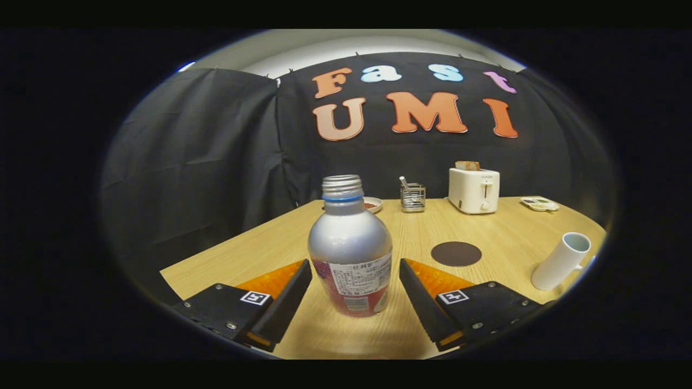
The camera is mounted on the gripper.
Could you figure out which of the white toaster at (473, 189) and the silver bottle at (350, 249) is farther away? white toaster
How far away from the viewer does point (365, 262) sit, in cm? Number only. 13
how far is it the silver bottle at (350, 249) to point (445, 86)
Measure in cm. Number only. 96
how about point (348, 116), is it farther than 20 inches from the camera yes
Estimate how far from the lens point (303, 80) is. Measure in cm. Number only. 92
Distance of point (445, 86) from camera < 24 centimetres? no
